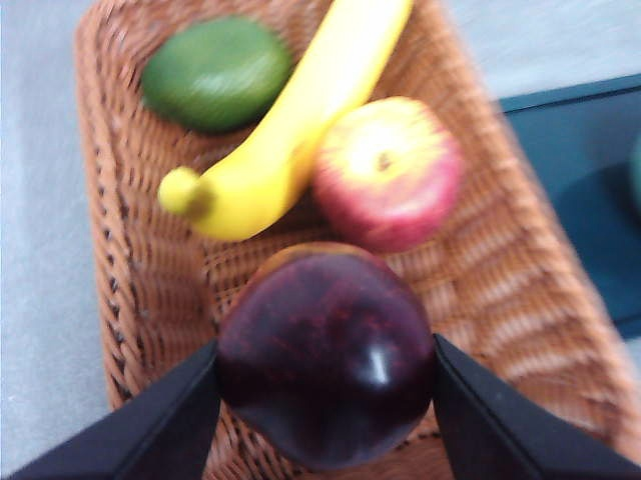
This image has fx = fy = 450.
teleop here, will the plum fit between the pads at 3.2 cm open?
1. No
2. Yes
1
Can you see whether the red apple or the green fruit is farther from the camera?
1. the green fruit
2. the red apple
1
Which one is closer up, the wicker basket or the plum?
1. the plum
2. the wicker basket
1
